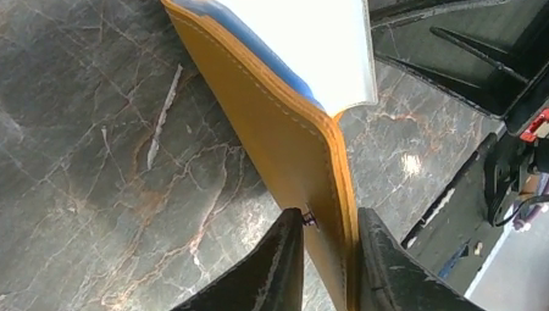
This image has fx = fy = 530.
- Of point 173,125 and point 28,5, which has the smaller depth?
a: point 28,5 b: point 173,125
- a
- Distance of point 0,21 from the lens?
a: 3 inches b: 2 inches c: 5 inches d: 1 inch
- c
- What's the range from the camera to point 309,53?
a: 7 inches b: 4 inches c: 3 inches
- a
